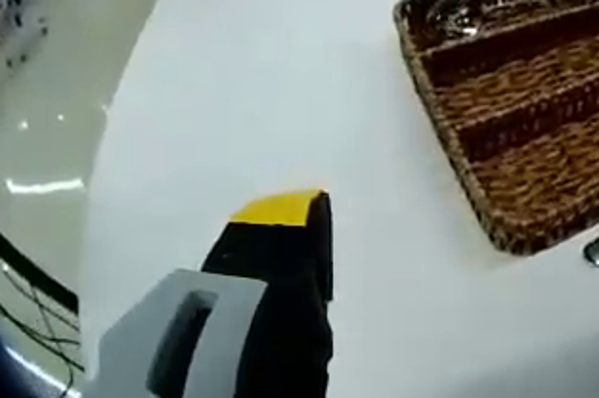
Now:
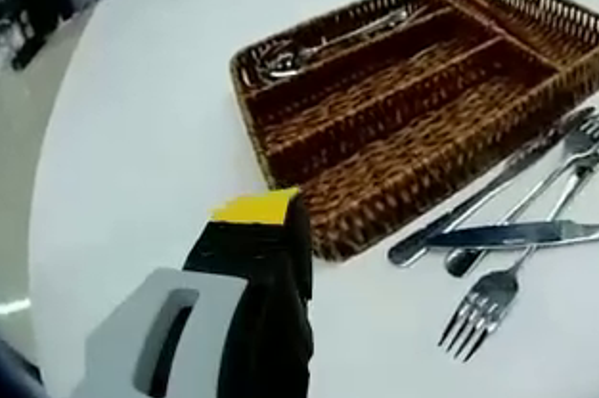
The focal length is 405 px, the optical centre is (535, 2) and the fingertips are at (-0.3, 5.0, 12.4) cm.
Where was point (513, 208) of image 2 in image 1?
out of view
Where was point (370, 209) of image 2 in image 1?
[566, 199]
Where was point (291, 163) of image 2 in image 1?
[478, 138]
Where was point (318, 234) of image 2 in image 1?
[503, 222]
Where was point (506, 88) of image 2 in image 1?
out of view
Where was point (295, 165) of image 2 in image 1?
[481, 140]
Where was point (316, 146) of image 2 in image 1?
[510, 122]
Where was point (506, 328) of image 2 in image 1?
out of view
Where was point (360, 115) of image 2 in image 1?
[566, 95]
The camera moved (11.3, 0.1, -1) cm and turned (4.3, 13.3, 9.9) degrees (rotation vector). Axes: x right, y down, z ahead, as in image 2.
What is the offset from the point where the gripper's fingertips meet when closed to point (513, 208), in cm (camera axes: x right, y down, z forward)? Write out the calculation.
In image 1: out of view, so can't triangulate
Estimated depth ≈ 27.6 cm
Right of the camera ≈ -1.7 cm
Down from the camera ≈ 15.5 cm
From the fingertips = (right, down, depth) − fingertips = (-1.7, 15.5, 27.6) − (-0.3, 5.0, 12.4) = (-1.4, 10.5, 15.2) cm
Between the fingers? no
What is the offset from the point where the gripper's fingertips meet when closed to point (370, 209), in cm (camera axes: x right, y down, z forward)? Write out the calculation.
In image 1: (566, 199)
Lens distortion: too large to triangulate
Estimated depth ≈ 22.9 cm
Right of the camera ≈ -11.1 cm
Down from the camera ≈ 13.9 cm
From the fingertips = (right, down, depth) − fingertips = (-11.1, 13.9, 22.9) − (-0.3, 5.0, 12.4) = (-10.8, 8.9, 10.5) cm
Between the fingers? no
